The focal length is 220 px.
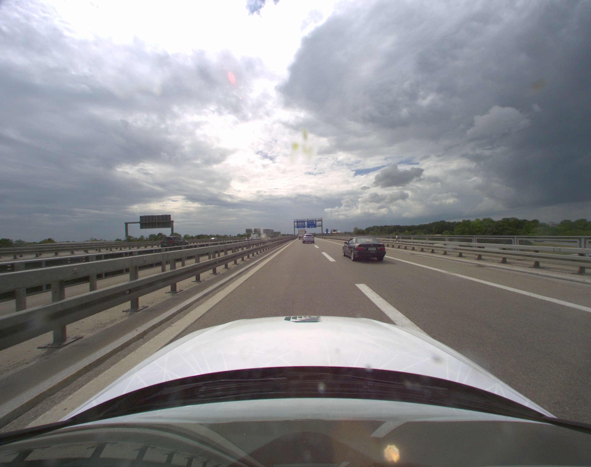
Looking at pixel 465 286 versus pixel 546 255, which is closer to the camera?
pixel 465 286

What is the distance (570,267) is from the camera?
790 centimetres

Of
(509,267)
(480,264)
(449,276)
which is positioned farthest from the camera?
(480,264)

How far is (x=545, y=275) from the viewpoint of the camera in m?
7.33

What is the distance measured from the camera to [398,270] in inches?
346

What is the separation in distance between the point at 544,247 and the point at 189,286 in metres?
12.2

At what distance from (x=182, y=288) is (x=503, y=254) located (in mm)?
12410

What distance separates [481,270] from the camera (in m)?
8.53

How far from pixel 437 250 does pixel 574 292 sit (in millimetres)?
10624

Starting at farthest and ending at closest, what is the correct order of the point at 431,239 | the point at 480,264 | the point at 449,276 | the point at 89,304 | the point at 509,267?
the point at 431,239
the point at 480,264
the point at 509,267
the point at 449,276
the point at 89,304

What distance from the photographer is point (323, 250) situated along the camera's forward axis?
19380mm

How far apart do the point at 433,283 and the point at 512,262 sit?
621 centimetres

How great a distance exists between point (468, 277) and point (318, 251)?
40.2 feet

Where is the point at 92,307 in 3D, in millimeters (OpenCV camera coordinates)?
(-2969, 1067, 3162)

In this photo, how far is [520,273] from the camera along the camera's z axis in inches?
303

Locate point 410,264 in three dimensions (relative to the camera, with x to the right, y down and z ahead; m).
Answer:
(5.19, 1.50, 10.33)

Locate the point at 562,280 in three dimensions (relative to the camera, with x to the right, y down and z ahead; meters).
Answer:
(7.92, 1.42, 6.67)

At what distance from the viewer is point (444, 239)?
50.7ft

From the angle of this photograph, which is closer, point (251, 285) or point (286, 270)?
point (251, 285)

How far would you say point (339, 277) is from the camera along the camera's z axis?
7508mm

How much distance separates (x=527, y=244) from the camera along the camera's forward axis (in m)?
8.72

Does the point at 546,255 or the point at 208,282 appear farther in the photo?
the point at 546,255

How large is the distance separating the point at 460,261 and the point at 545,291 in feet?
19.2
